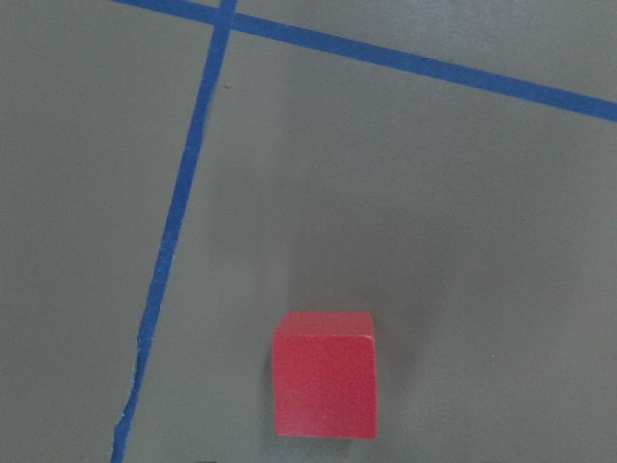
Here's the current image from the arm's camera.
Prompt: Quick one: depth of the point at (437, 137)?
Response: 25.6 cm

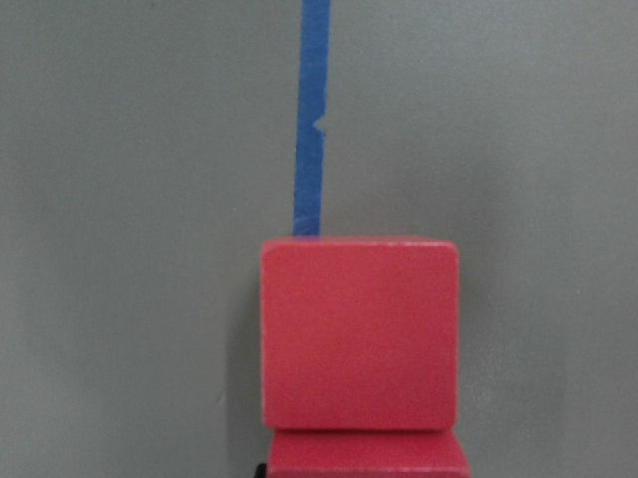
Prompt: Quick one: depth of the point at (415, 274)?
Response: 11.9 cm

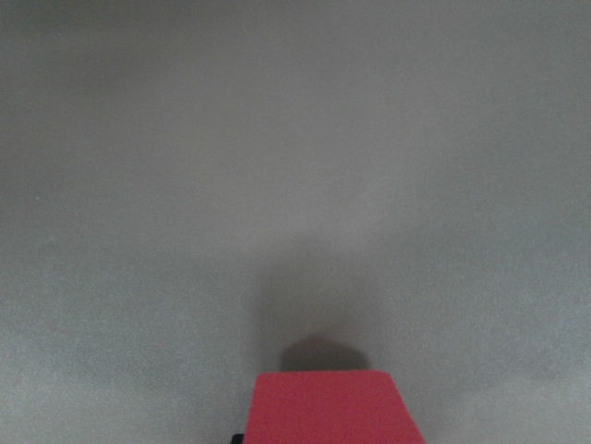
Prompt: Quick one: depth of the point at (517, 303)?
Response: 16.7 cm

